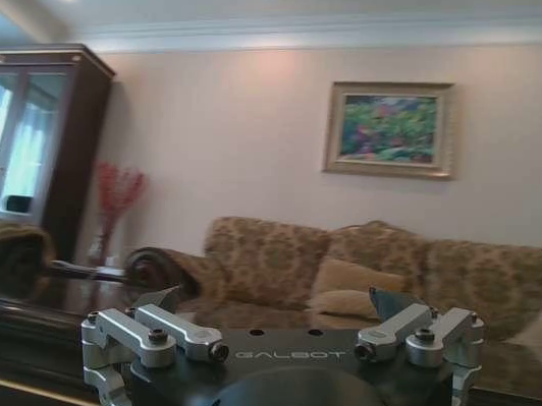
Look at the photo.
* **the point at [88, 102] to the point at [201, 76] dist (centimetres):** 83
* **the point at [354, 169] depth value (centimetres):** 250
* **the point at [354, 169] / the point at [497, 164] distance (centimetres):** 81
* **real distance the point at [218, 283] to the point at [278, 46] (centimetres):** 174
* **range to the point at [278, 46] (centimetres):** 282
